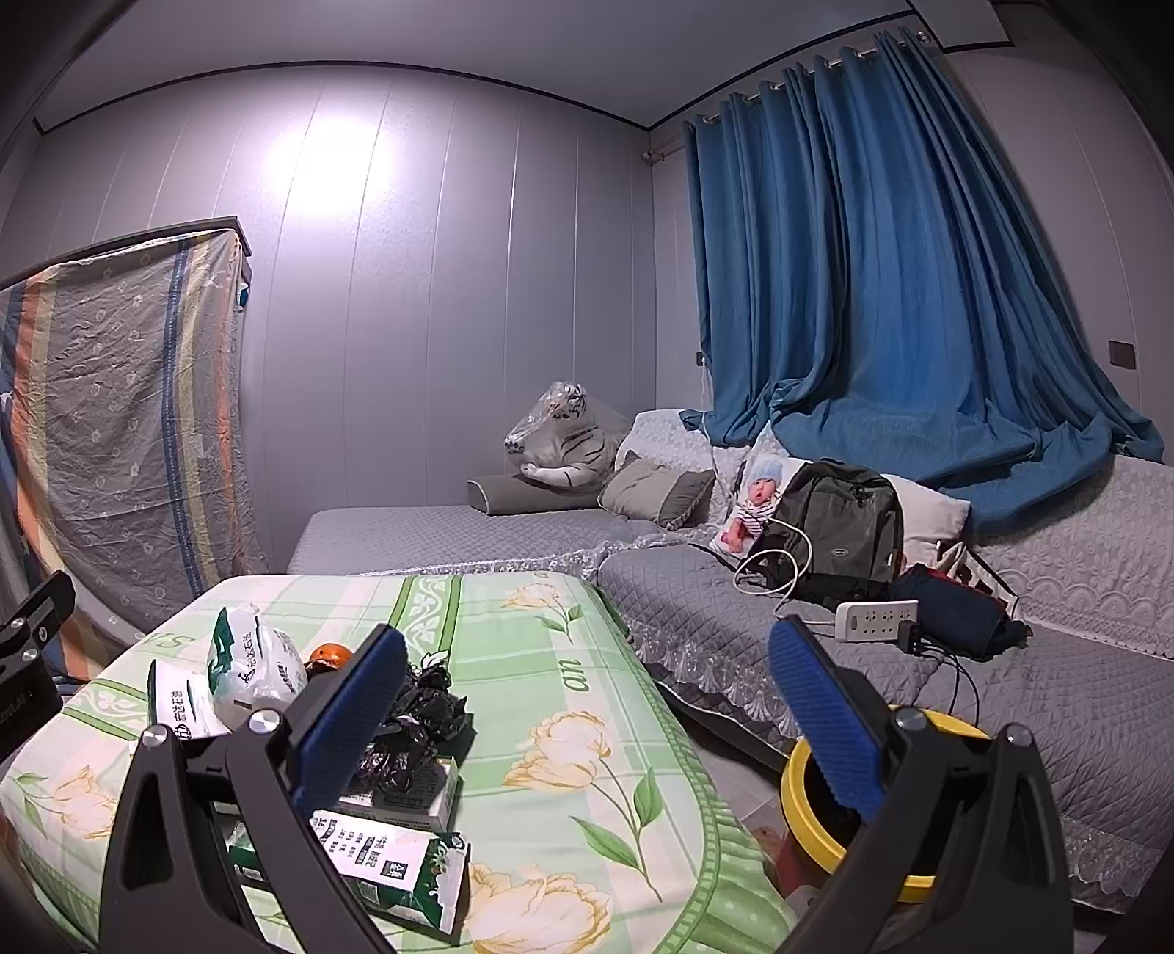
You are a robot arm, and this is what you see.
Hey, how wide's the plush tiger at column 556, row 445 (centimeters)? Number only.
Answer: 49.8
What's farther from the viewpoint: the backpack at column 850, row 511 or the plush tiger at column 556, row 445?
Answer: plush tiger
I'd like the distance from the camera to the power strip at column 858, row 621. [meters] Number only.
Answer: 0.754
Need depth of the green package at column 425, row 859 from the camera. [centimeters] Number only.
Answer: 19.5
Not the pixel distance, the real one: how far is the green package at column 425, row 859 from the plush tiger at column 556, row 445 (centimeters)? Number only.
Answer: 202.3
